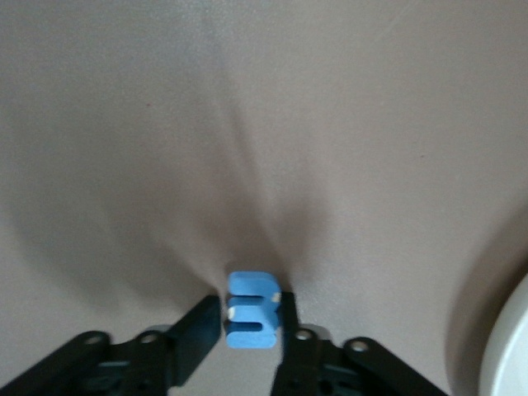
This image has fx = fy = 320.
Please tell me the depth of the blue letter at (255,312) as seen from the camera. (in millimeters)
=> The blue letter at (255,312) sits about 146 millimeters away.
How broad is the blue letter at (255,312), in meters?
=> About 0.023 meters across.
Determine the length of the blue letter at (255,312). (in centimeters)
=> It comes to about 3.7 centimeters.
